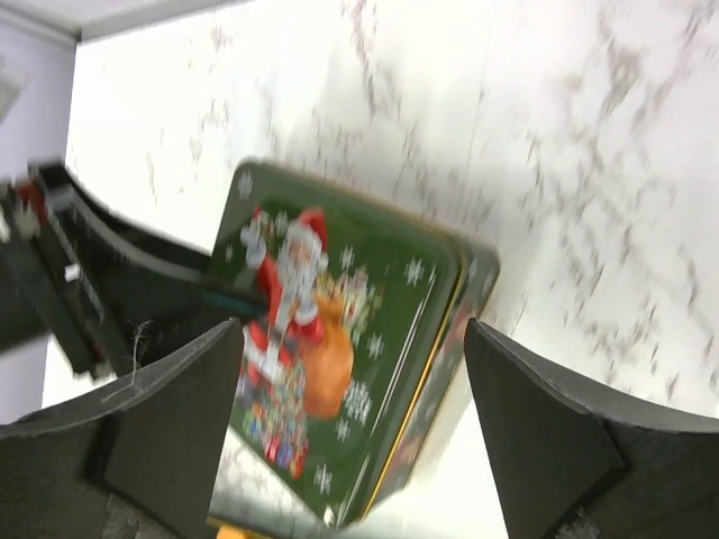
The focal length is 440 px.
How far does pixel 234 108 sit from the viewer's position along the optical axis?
1.263ft

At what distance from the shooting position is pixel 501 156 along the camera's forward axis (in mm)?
246

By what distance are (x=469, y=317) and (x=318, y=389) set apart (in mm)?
88

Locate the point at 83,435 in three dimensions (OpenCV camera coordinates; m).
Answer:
(-0.040, 0.024, 0.064)

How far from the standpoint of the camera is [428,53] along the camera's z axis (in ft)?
0.897

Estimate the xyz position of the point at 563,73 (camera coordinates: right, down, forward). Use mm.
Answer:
(107, -103, 227)

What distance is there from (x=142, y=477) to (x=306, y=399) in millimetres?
165

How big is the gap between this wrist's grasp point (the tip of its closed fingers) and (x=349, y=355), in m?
0.076

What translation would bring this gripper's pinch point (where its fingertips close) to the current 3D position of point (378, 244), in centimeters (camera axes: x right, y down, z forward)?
(1.2, -3.3, 6.3)

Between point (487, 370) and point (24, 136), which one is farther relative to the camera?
point (24, 136)

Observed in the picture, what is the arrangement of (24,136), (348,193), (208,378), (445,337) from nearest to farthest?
(208,378) < (445,337) < (348,193) < (24,136)

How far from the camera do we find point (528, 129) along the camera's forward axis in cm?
23.7

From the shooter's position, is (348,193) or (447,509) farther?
(447,509)

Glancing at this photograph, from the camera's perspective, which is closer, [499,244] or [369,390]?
[369,390]

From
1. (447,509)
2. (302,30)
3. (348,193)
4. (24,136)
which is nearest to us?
(348,193)

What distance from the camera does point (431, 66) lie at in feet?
0.892

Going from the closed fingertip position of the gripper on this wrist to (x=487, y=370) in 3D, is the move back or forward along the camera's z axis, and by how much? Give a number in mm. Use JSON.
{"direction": "back", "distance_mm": 23}

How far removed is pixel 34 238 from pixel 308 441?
6.52 inches

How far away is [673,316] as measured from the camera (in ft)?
0.648

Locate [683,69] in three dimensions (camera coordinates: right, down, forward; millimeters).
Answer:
(148, -92, 197)

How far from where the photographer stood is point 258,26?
0.368 meters

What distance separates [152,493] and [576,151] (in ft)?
0.756

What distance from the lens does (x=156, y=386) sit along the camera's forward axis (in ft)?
0.296

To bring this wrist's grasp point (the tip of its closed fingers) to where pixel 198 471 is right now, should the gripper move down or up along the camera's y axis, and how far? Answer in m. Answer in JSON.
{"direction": "down", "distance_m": 0.029}

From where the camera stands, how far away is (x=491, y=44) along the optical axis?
25.0 centimetres

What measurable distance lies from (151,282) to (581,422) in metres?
0.195

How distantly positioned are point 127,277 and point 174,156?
275 millimetres
